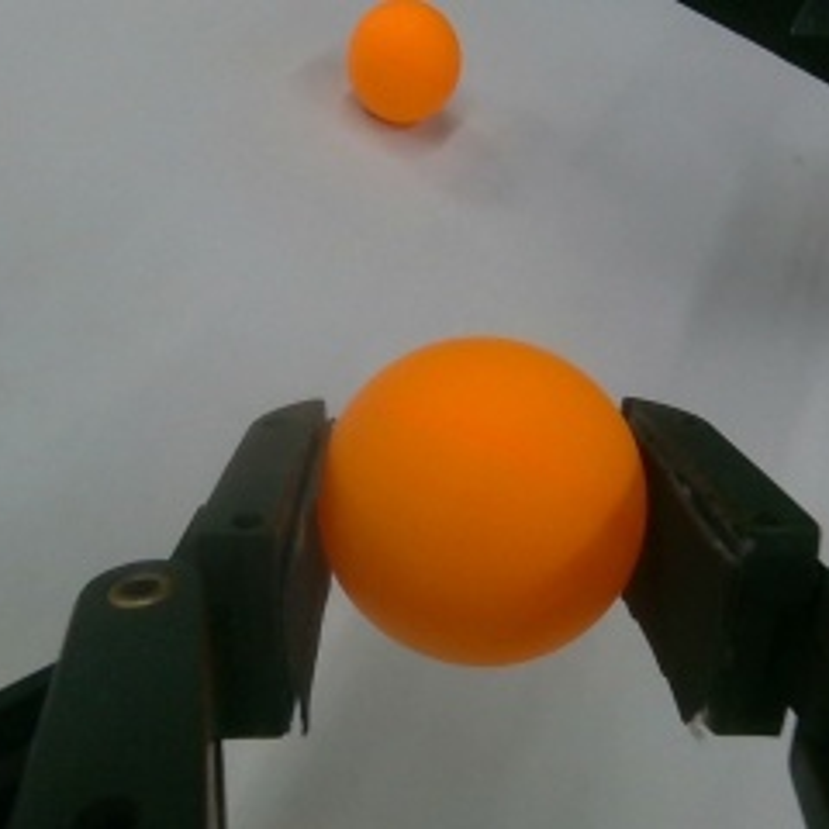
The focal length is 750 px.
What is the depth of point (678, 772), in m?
0.172
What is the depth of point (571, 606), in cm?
7.4
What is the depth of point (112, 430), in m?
0.181
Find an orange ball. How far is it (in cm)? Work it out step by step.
Location: (485, 471)
Edge pixels: (319, 502), (644, 502)
Apparent span = 644 − 319 = 325 px
Actual span ≈ 3.4 cm
Depth = focal length × actual span ÷ apparent span = 750 × 3.4 ÷ 325 = 7.8 cm
